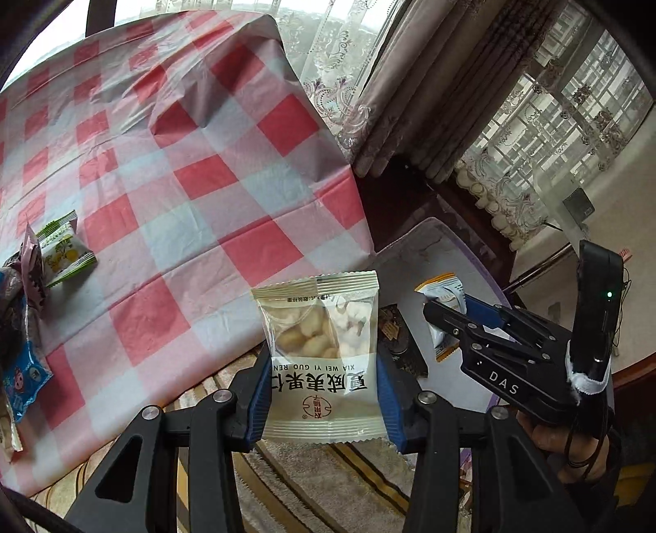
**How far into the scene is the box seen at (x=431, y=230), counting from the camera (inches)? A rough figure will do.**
about 15 inches

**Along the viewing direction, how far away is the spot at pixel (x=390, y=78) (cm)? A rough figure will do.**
about 69 centimeters

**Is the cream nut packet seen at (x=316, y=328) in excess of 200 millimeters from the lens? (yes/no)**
no

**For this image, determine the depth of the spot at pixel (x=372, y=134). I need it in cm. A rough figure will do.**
about 94 centimeters

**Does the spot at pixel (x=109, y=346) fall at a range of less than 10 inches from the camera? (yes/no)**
yes

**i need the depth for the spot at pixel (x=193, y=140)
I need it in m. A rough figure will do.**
about 0.24 meters

